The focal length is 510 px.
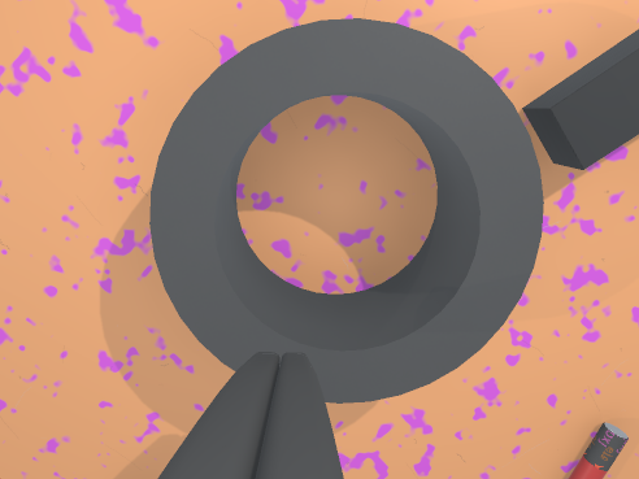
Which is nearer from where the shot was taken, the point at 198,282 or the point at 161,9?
the point at 198,282

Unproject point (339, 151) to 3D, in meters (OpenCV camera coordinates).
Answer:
(0.007, -0.033, 0.187)

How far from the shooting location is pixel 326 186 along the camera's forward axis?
0.190 meters

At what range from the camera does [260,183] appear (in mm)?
189

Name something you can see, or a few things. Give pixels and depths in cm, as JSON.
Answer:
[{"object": "battery", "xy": [598, 458], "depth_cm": 21.4}, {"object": "block", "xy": [595, 105], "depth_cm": 16.4}]

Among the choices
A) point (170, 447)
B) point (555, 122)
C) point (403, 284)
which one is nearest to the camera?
point (555, 122)

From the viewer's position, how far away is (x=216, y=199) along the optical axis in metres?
0.141

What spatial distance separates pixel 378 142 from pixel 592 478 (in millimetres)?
168

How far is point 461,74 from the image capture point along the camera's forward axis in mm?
135

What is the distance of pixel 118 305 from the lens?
200 mm

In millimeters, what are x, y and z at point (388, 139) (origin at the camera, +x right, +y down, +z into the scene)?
(25, -37, 186)

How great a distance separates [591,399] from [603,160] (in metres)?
0.102

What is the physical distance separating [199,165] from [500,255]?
90 mm

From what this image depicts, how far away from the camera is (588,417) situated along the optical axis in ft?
0.718

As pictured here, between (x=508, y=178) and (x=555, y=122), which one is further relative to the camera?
(x=555, y=122)

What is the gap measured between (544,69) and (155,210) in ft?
0.468

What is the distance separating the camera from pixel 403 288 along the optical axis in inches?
7.26

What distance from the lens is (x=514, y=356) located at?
21.0cm
